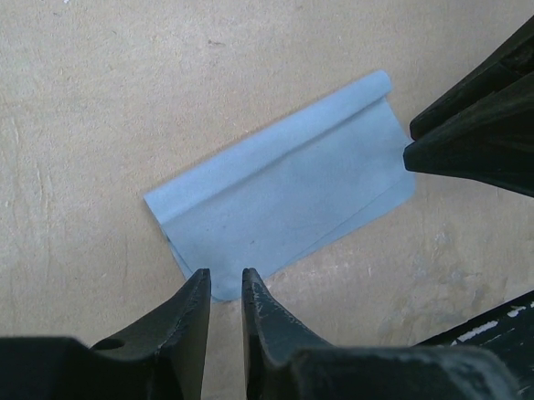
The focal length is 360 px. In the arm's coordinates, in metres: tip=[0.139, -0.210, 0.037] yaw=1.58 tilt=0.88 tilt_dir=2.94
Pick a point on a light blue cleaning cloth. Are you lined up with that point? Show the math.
Light blue cleaning cloth: at (321, 173)
Where the gripper would land if lowered straight down: (216, 269)
Gap right in the picture ≈ 0.053 m
Gap up in the picture ≈ 0.049 m
Picture right, in the arm's axes = (cos(yaw), sin(yaw)) = (cos(1.58), sin(1.58)) = (-0.009, 1.000)
Picture up, in the arm's axes = (-sin(yaw), cos(yaw)) = (-1.000, -0.009)
Move = gap right × picture right + gap up × picture up = 0.053 × (-0.009, 1.000) + 0.049 × (-1.000, -0.009) = (-0.049, 0.053) m
New position = tip + move = (0.139, -0.210) + (-0.049, 0.053) = (0.090, -0.157) m
Distance to move = √((-0.049)² + 0.053²) = 0.072 m
Lined up (within 0.02 m)? 0.072 ≥ 0.02, so no
